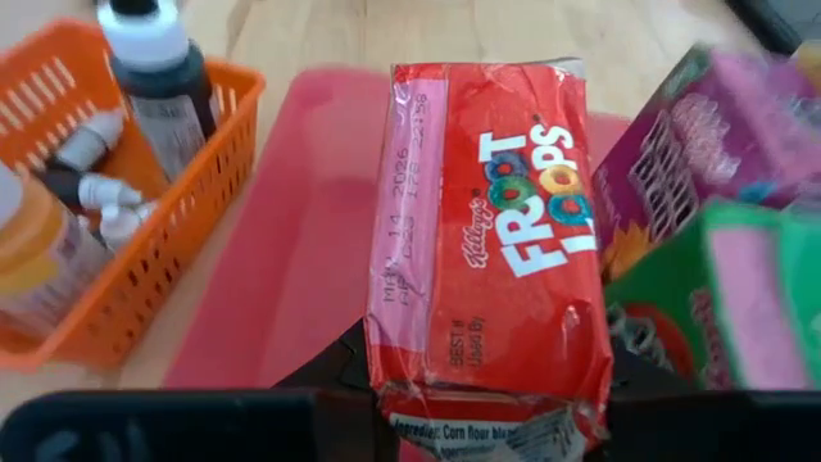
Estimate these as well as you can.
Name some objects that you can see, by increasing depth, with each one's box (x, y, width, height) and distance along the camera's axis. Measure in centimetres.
green box: [605, 201, 216, 188]; 9.0 cm
purple box: [594, 45, 227, 232]; 12.8 cm
orange bottle: [0, 163, 110, 173]; 12.9 cm
dark bottle with white cap: [97, 0, 121, 181]; 16.1 cm
small white bottle: [99, 203, 56, 49]; 16.2 cm
small white bottle: [35, 169, 109, 41]; 19.9 cm
pink tray: [165, 69, 461, 320]; 20.8 cm
orange plastic basket: [0, 21, 264, 349]; 20.9 cm
small white bottle: [46, 109, 77, 63]; 21.9 cm

